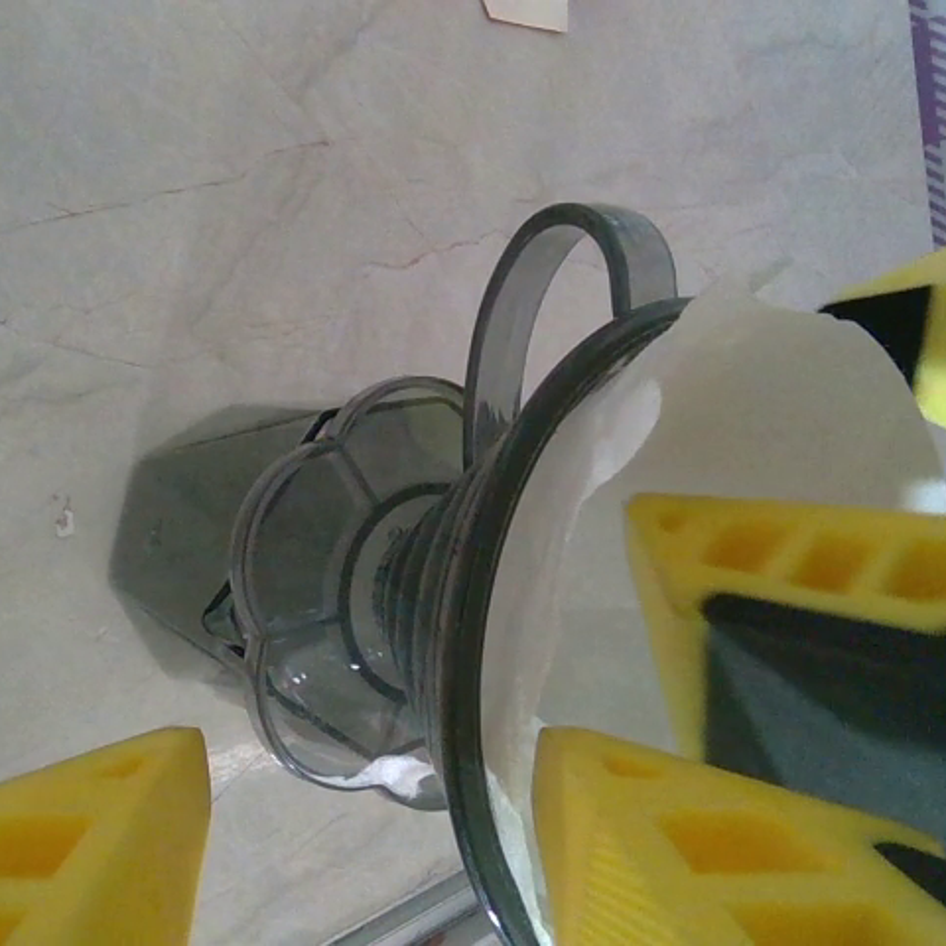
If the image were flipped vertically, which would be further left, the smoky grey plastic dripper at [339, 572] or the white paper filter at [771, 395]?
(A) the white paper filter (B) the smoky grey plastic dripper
(B) the smoky grey plastic dripper
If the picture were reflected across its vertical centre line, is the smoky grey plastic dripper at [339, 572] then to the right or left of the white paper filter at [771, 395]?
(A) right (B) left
(A) right
